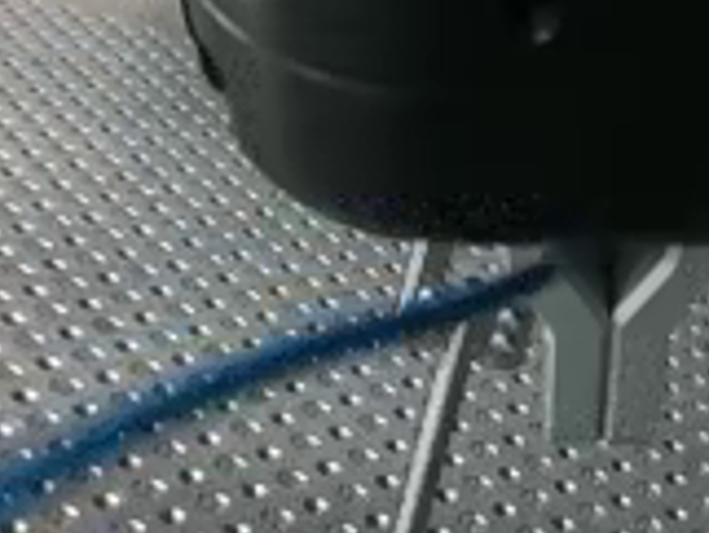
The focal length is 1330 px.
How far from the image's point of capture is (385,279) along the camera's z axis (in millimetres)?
551

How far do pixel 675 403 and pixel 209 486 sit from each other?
19.1cm

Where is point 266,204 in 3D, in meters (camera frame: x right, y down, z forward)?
(-0.038, -0.026, 0.588)

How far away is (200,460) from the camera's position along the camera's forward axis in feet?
1.415

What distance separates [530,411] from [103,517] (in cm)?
16.3

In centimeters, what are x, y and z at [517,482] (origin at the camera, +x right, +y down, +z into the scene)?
(5.5, 7.3, 44.9)

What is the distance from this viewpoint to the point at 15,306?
1.604 feet

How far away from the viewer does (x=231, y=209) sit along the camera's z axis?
58.0 cm

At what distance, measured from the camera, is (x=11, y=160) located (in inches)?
22.88

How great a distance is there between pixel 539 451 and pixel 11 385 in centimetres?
17.8

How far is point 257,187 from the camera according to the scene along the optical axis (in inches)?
23.62

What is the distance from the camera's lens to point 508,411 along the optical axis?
1.591ft

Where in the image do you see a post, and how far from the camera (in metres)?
(424,482), 0.342 metres

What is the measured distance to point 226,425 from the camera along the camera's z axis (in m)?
0.449

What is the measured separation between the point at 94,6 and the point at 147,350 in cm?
31.9

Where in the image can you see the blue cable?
(103, 433)
